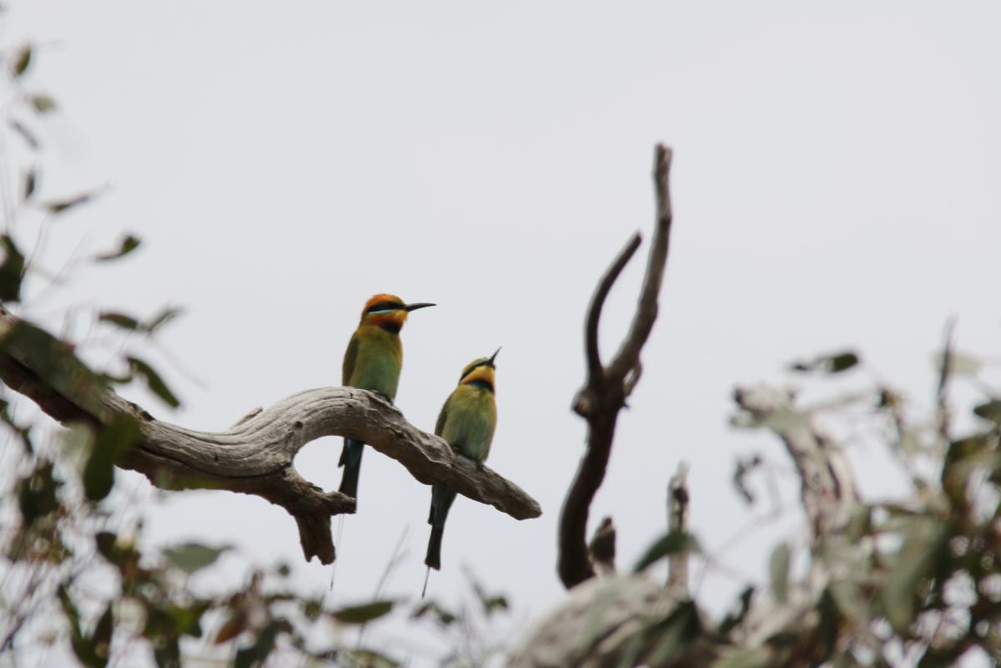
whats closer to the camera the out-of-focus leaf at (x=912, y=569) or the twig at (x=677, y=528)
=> the out-of-focus leaf
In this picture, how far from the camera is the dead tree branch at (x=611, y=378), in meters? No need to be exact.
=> 1.42 meters
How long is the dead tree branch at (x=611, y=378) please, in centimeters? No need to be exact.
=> 37 centimeters
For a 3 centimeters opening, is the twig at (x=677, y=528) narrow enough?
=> yes
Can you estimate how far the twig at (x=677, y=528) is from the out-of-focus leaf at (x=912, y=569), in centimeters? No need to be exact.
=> 27 centimeters
